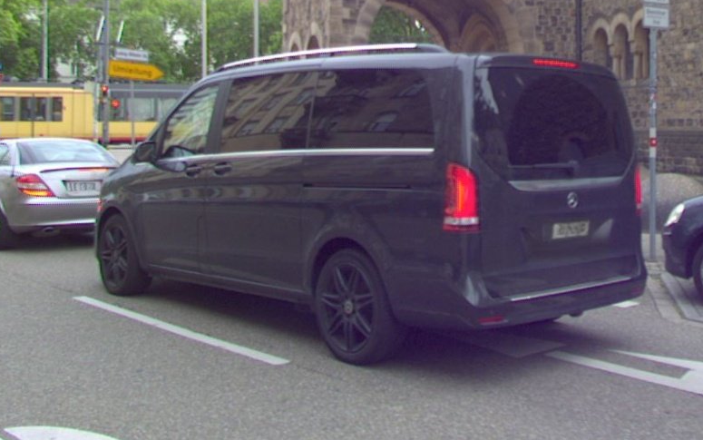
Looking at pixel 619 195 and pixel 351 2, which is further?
pixel 351 2

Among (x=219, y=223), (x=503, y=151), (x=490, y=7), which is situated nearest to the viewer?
(x=503, y=151)

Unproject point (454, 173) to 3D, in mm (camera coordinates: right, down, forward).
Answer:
(563, -239, 4853)

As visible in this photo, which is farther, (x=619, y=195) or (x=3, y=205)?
(x=3, y=205)

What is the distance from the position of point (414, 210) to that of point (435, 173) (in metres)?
0.24

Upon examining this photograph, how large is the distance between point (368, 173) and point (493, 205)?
816 mm

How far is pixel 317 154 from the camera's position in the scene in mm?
5708

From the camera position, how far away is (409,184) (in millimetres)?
5119

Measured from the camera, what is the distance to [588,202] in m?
5.37

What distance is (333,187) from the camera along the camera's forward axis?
560cm

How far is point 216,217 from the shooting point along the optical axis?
6766mm

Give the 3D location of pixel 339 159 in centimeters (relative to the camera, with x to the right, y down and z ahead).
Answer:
(-6, -37, 564)

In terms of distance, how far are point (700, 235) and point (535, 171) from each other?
8.24 feet

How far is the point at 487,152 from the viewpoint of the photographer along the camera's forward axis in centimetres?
482

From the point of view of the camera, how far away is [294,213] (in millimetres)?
5643

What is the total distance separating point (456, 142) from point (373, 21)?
18591 mm

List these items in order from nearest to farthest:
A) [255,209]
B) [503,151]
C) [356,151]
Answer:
[503,151], [356,151], [255,209]

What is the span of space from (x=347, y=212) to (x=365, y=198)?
0.14m

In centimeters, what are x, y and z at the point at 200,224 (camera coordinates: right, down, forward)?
(-106, 2, 670)

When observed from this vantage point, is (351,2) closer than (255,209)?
No

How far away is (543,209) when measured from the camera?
16.6ft

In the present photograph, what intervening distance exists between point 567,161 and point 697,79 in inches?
602

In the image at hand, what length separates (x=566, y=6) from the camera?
2412cm
